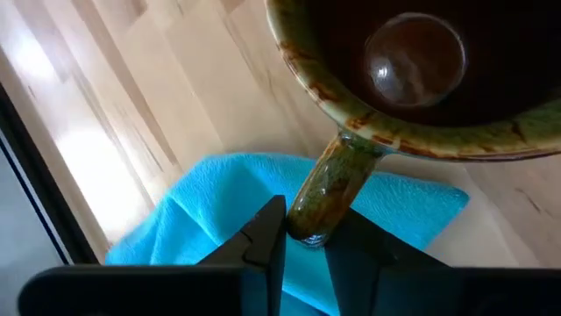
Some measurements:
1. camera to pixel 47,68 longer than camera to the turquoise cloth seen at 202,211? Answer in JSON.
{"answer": true}
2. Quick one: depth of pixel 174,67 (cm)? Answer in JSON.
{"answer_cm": 21.7}
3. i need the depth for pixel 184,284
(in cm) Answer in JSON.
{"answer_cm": 3.5}
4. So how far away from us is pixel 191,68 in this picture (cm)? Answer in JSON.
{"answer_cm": 21.3}
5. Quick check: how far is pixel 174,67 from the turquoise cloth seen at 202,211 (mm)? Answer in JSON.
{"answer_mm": 115}
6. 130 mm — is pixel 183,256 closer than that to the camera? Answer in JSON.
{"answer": false}
